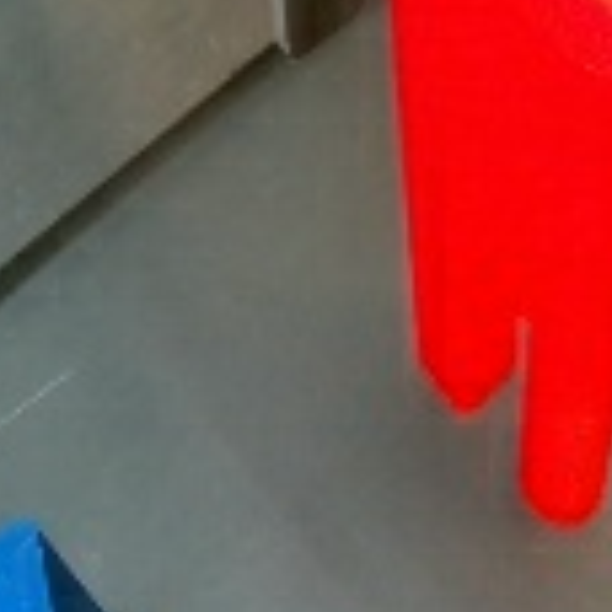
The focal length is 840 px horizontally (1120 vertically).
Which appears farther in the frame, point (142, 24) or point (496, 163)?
point (142, 24)

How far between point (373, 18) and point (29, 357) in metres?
0.127

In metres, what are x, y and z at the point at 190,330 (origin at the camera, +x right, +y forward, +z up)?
(-0.029, 0.224, -0.005)

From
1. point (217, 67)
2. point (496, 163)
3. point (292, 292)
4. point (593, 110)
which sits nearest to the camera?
point (593, 110)

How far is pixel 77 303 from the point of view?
234 millimetres

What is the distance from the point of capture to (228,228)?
238mm

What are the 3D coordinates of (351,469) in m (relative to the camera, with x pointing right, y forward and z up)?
(0.011, 0.198, -0.029)

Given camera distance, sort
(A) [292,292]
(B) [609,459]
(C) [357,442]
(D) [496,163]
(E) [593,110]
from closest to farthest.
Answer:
(E) [593,110]
(D) [496,163]
(B) [609,459]
(C) [357,442]
(A) [292,292]

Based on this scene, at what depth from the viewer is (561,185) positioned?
12.1cm

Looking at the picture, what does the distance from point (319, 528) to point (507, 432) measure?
0.154ft

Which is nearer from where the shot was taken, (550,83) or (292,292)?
(550,83)

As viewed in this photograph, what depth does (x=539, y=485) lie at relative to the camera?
17.5 centimetres

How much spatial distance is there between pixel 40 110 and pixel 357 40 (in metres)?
0.094

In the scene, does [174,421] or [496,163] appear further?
[174,421]

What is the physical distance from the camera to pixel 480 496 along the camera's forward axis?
18.9 centimetres

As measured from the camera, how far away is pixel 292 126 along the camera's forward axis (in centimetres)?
25.2

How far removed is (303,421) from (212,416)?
2.3cm

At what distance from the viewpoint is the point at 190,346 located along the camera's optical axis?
222 millimetres

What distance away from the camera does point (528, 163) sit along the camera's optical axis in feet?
0.414

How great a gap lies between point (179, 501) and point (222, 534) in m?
0.013

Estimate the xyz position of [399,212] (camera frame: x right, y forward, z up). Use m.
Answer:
(0.026, 0.231, 0.019)

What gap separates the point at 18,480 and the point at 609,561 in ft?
0.458

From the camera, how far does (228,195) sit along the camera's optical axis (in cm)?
24.3
